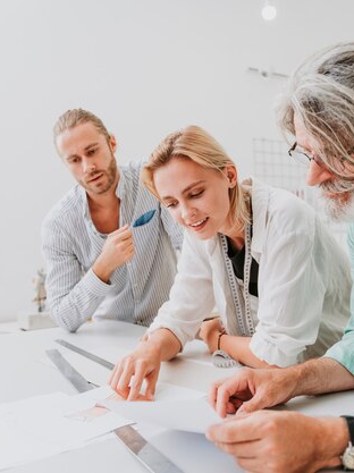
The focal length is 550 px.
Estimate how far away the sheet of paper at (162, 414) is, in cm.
83.2
